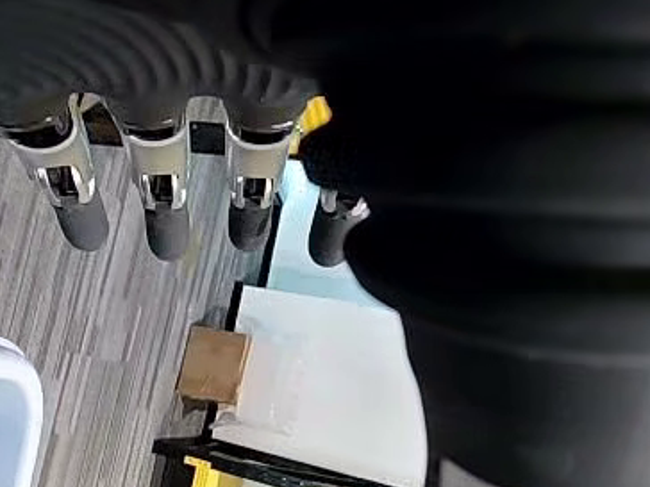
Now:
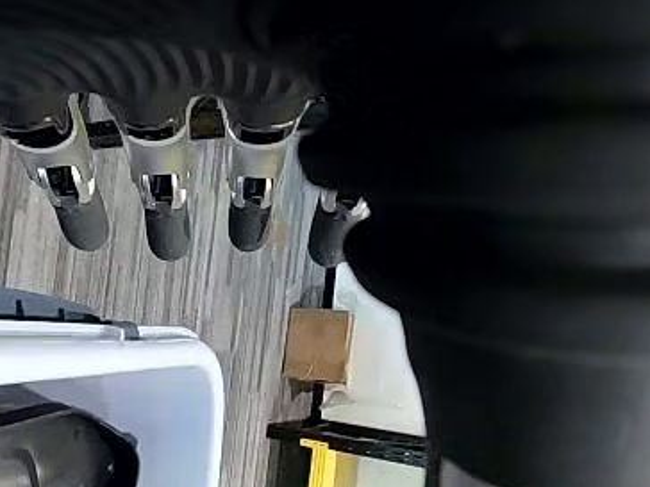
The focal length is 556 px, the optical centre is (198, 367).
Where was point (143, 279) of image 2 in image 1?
[29, 275]
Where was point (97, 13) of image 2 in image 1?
on the gripper
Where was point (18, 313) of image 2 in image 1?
out of view
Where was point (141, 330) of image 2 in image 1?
out of view
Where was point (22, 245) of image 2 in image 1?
out of view
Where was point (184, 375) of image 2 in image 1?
out of view
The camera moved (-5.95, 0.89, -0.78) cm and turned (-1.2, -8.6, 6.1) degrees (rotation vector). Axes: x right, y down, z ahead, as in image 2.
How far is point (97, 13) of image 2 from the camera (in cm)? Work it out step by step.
Match in image 1: it moves with the camera, so can't triangulate
Estimated depth ≈ 7.0 cm
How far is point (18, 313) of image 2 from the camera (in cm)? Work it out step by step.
Match in image 1: out of view, so can't triangulate
Estimated depth ≈ 25.9 cm
